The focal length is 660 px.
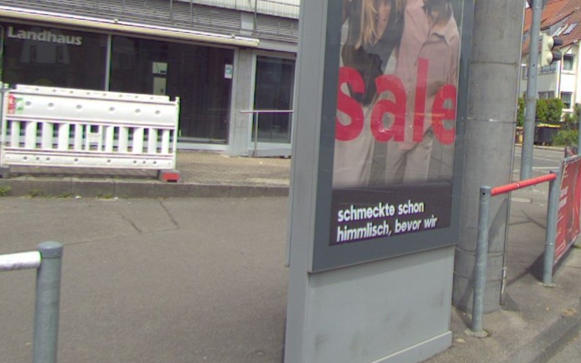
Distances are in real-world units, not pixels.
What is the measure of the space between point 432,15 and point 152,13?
1123 centimetres

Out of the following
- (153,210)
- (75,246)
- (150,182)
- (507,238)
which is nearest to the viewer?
(75,246)

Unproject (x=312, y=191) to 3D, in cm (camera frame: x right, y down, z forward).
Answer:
(11, 4, 318)

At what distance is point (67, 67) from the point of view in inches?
940

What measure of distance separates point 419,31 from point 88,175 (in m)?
6.39

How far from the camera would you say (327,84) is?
3.11 m

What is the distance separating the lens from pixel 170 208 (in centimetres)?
824

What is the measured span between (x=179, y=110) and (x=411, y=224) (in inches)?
141

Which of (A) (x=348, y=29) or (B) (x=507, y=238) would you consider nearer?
(A) (x=348, y=29)

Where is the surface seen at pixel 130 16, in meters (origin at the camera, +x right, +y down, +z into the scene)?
(-3.23, -3.27, 13.89)

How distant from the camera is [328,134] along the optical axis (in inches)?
124

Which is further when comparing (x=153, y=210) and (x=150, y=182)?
(x=150, y=182)

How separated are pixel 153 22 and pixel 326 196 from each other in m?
11.4

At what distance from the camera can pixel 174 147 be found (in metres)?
9.31

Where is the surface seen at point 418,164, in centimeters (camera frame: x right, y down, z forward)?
(74, -9, 377)

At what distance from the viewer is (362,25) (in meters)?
3.28

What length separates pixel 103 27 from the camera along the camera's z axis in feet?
44.6

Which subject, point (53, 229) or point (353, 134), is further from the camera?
point (53, 229)

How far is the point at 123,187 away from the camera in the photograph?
29.0 feet

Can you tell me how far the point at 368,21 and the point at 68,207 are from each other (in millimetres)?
5564

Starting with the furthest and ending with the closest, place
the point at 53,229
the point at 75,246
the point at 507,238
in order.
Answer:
the point at 507,238, the point at 53,229, the point at 75,246

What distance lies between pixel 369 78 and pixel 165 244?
355cm

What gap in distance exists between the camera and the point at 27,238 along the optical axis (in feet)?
20.8
